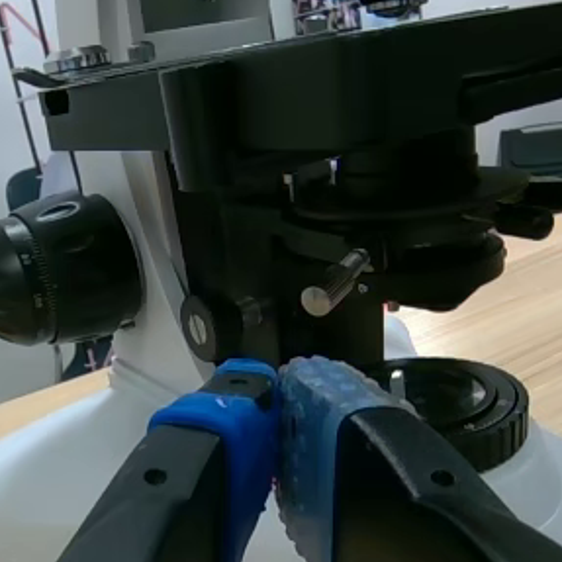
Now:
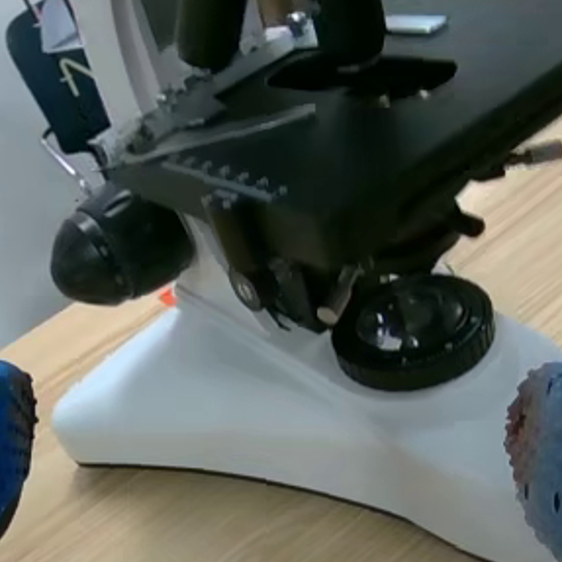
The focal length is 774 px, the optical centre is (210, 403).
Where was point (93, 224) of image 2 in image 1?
[22, 230]
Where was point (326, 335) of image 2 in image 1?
hidden
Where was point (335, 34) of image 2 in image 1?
out of view
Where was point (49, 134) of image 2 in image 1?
hidden
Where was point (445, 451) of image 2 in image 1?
out of view
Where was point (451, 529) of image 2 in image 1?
out of view
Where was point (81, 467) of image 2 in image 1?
out of view
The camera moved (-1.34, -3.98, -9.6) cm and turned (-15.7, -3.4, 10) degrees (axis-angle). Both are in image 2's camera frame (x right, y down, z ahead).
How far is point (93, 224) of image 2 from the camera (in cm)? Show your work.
Same point in image 1: (22, 230)
Lens distortion: small
With the camera's turn undone = (22, 230) rotated by (15.7, 3.4, -10) degrees = (5, 28)
Shift in y = 28 − 224 = -196 px
Pixels from centre = 28 − 403 = -375 px
Depth = (focal length × move down − pixels from centre × move ahead) / shift = (774 × (-3.98) − (-375) × (-9.6)) / (-196) = (-3080.52 − 3600) / (-196) = -6680.52 / (-196) = 34.1 cm
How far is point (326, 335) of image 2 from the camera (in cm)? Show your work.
Same point in image 1: hidden, so can't triangulate
Estimated depth ≈ 33.1 cm
